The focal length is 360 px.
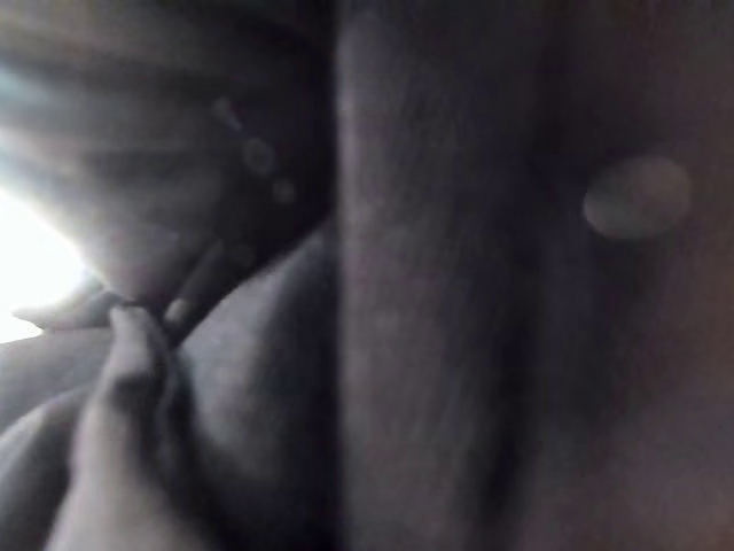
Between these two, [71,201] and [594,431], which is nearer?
[594,431]

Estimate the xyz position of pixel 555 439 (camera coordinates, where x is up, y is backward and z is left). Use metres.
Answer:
(-0.016, -0.039, -0.022)

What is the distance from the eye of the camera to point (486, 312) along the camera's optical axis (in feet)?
0.13

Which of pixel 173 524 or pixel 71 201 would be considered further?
pixel 71 201

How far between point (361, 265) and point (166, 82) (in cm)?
4.0

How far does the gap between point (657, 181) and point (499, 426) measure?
35mm

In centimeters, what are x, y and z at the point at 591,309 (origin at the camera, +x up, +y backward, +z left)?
(-0.2, -4.0, -2.7)

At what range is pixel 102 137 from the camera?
5.7cm

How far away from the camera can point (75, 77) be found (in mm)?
51

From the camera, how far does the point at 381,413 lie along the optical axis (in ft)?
0.13

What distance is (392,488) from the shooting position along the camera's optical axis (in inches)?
1.48

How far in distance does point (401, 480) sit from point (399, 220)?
2.7 centimetres

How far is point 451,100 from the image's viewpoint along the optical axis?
0.04 metres

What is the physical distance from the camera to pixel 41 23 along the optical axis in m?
0.05

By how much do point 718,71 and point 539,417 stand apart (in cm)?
9.3

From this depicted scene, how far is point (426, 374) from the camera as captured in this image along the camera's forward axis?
0.04 meters

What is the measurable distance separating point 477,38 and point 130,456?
60 mm

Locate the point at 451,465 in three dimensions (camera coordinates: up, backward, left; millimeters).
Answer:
(-17, -36, -10)

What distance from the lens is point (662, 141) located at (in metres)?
0.05

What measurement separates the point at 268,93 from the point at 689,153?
5.7 centimetres
